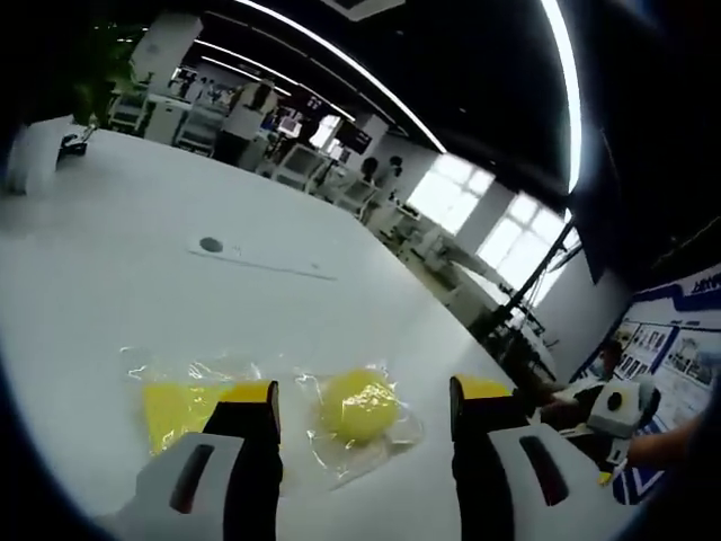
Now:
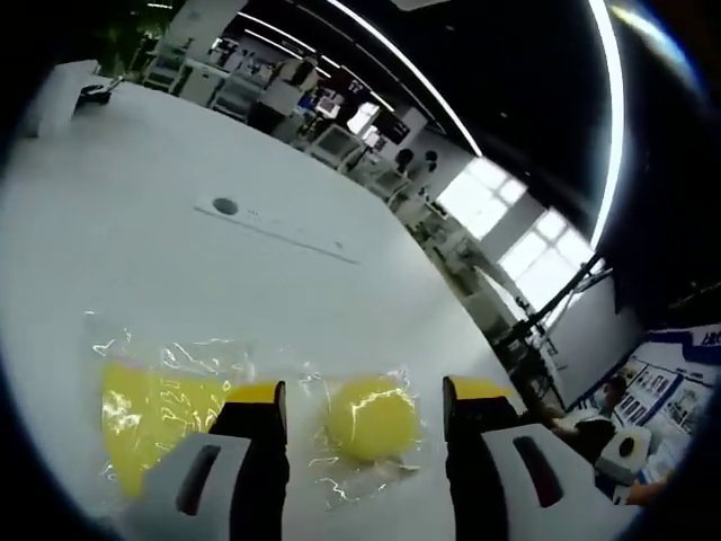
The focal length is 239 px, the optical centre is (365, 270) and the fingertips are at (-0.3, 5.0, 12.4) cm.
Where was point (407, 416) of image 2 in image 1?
[389, 400]
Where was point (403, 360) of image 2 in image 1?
[385, 357]
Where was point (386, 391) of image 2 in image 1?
[369, 382]
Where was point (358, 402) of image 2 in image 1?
[346, 394]
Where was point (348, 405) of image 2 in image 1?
[337, 397]
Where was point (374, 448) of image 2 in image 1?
[363, 427]
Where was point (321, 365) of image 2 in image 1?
[313, 366]
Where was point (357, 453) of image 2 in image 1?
[350, 434]
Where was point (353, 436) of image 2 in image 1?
[342, 423]
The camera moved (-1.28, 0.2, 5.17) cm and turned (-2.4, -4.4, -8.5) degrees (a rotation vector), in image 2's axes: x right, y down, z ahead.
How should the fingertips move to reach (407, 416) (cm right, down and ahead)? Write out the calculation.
Same point in image 1: (389, 400)
Lens distortion: too large to triangulate
Depth by eye ≈ 18.3 cm
Right of the camera ≈ 3.8 cm
Down from the camera ≈ 13.1 cm
From the fingertips = (right, down, depth) − fingertips = (3.8, 13.1, 18.3) − (-0.3, 5.0, 12.4) = (4.1, 8.1, 5.9) cm
Between the fingers? no
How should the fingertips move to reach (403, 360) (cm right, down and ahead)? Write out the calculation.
Same point in image 1: (385, 357)
Lens distortion: too large to triangulate
Depth by eye ≈ 31.2 cm
Right of the camera ≈ 5.3 cm
Down from the camera ≈ 12.4 cm
From the fingertips = (right, down, depth) − fingertips = (5.3, 12.4, 31.2) − (-0.3, 5.0, 12.4) = (5.6, 7.4, 18.8) cm
Between the fingers? no
